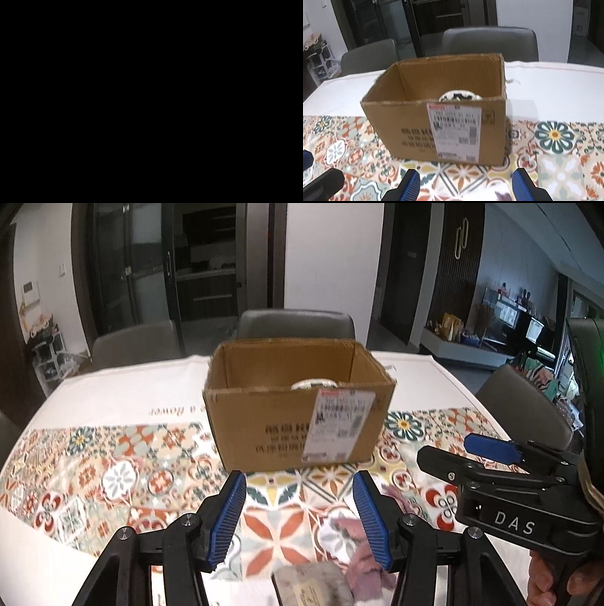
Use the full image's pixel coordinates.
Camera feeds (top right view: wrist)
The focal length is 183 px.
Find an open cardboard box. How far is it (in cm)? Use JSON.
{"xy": [439, 123], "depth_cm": 26.1}
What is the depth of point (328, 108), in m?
0.581
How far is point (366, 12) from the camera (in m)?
1.372
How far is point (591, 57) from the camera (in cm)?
208.0
